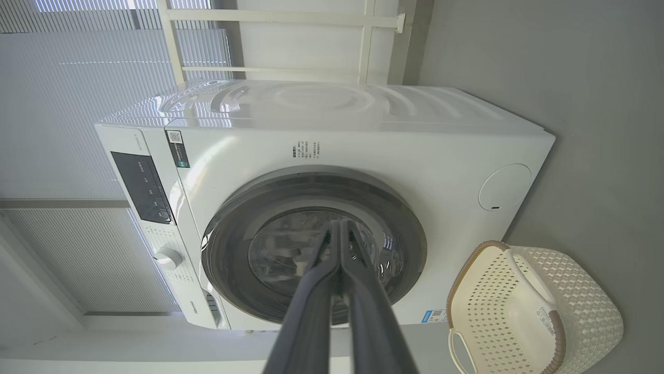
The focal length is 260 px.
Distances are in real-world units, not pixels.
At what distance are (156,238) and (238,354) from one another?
56.18 inches

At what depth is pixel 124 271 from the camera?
1.569 metres

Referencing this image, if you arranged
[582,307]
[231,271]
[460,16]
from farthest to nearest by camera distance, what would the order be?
1. [460,16]
2. [231,271]
3. [582,307]

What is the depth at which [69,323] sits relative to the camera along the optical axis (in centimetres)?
161.5

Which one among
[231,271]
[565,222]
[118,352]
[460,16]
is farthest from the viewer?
[118,352]

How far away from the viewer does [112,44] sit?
3.189 feet

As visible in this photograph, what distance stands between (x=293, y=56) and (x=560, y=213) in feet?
3.344

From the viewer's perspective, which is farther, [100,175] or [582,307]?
[100,175]

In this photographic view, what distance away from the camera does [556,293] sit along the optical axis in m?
0.326

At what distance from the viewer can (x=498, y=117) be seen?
487mm

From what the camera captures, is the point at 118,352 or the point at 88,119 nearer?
the point at 88,119

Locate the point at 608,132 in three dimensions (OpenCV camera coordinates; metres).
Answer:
(0.404, -0.076, 0.349)

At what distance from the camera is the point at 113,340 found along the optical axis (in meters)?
1.593

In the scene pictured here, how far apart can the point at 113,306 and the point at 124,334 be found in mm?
234

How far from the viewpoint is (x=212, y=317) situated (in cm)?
64.6

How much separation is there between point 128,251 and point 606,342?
1.997 m

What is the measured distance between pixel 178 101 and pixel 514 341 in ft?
2.765

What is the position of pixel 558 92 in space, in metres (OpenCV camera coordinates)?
(0.401, -0.162, 0.432)

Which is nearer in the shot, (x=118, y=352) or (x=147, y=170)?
(x=147, y=170)

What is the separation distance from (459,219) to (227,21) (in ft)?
3.534

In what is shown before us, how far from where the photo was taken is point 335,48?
1036 millimetres

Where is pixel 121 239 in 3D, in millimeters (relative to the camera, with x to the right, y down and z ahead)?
(-1246, 325, 1441)

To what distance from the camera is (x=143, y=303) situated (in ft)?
5.651
